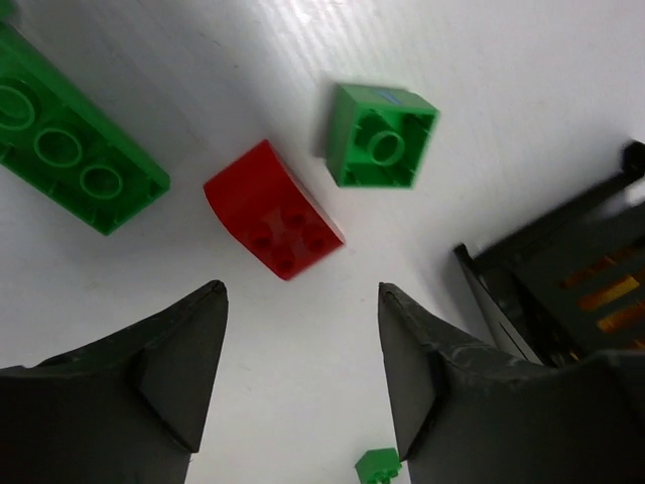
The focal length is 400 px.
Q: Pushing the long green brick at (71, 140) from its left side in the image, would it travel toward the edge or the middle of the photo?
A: the middle
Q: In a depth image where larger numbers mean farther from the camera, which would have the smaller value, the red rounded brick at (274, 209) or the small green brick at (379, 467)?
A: the red rounded brick
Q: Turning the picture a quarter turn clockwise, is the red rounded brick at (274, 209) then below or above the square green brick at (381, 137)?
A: above
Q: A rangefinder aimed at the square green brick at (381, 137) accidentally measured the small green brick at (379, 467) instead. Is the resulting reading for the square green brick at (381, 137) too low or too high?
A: too high
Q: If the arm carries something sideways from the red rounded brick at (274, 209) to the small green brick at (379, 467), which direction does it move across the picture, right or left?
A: right
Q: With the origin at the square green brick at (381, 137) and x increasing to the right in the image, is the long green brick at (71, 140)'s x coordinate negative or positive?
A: negative
